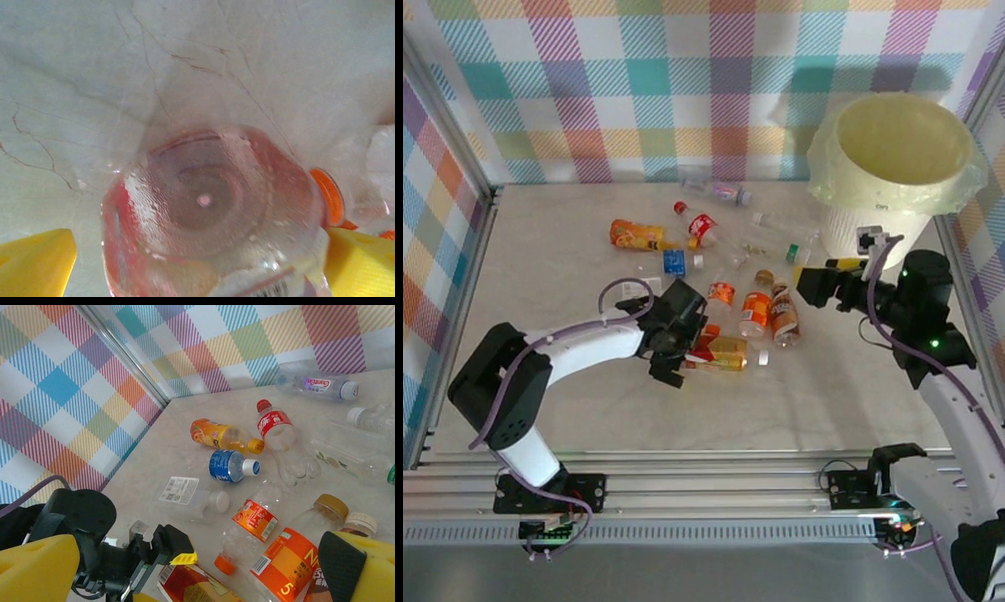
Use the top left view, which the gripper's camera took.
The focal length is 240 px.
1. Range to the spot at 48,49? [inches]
The spot at 48,49 sits about 2.8in away.
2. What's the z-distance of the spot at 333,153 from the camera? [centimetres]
The camera is 14.9cm from the spot at 333,153.
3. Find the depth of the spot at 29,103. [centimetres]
About 7.8cm.
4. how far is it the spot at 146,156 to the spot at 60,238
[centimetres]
About 4.2cm apart.
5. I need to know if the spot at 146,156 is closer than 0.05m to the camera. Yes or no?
no
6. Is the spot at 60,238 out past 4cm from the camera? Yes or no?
yes
